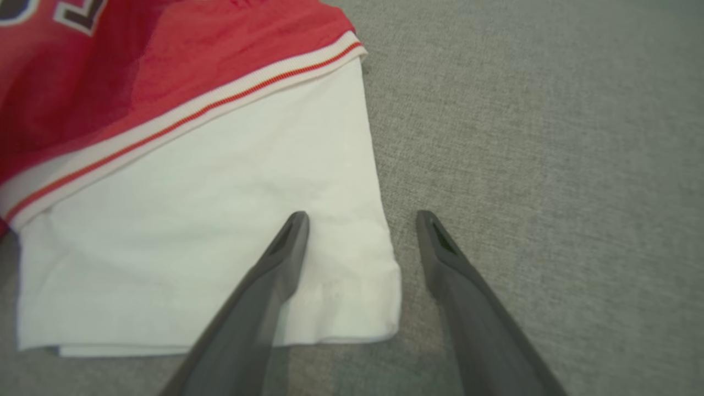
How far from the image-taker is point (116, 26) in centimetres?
11.4

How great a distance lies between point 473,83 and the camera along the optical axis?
12.3 cm

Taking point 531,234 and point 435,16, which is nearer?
point 531,234

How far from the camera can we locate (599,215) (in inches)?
3.59

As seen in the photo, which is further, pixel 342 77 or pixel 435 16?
pixel 435 16

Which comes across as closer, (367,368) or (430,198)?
(367,368)

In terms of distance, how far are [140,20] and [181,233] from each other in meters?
0.113

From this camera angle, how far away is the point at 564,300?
0.266 ft

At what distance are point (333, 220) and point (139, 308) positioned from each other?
0.224 feet

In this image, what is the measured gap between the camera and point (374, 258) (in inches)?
3.44

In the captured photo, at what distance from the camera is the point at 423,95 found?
12.1 cm

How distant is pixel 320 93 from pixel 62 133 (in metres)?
0.106

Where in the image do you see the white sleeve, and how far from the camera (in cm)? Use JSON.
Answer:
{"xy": [219, 231], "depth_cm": 9.4}

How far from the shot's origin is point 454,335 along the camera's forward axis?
0.238 feet

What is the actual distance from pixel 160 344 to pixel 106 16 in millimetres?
132

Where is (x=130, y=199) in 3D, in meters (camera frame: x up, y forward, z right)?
(-0.001, 0.100, -0.083)

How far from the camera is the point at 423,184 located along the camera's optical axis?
3.99 inches

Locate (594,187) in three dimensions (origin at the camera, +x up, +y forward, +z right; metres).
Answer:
(0.004, 0.096, 0.090)
